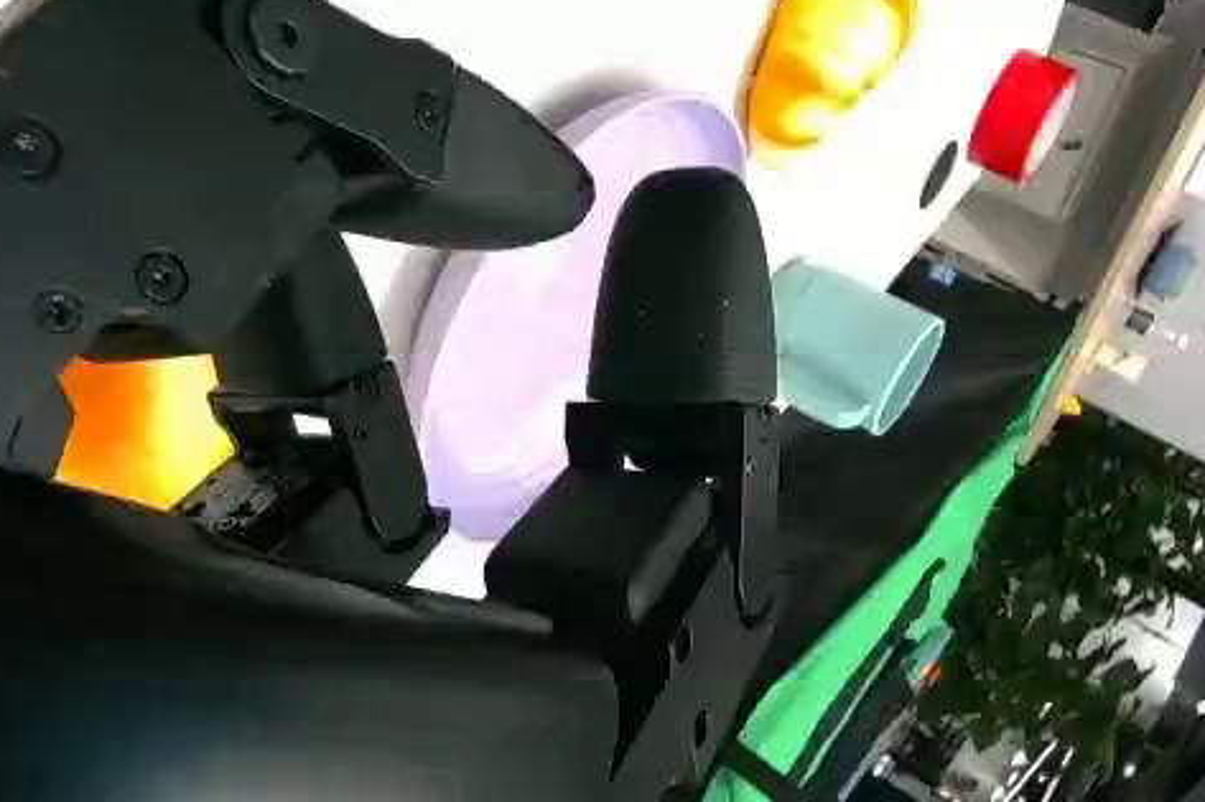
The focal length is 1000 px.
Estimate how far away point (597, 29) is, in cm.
33.1
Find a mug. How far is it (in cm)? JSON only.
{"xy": [857, 352], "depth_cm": 55.7}
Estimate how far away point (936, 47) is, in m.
0.611
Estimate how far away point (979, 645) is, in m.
3.594
